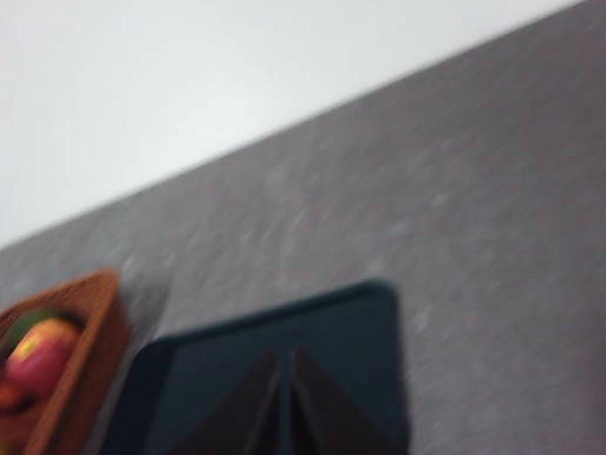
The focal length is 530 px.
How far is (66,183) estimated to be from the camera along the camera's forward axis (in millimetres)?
884

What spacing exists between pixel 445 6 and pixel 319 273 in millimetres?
374

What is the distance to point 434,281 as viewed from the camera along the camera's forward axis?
1.373 feet

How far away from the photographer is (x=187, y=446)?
0.263 ft

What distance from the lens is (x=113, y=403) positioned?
49.7cm

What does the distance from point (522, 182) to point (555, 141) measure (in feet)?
0.17

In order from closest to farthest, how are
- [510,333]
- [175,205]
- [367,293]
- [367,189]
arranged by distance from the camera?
[510,333]
[367,293]
[367,189]
[175,205]

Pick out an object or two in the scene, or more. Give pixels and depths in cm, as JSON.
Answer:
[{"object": "plate", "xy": [344, 336], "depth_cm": 41.5}]

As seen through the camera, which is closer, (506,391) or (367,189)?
(506,391)

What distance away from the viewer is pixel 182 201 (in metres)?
0.75

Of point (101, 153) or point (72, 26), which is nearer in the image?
point (72, 26)

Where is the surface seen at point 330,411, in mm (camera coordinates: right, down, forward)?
(5, 31, 91)

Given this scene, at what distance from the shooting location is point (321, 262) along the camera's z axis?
50.1 centimetres

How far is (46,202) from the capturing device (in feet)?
3.01

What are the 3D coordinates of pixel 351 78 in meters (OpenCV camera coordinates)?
(0.064, -0.197, 0.714)

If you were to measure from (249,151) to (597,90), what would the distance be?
0.43m

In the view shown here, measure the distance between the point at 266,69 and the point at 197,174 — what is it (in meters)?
0.19

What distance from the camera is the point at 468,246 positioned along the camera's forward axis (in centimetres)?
42.9
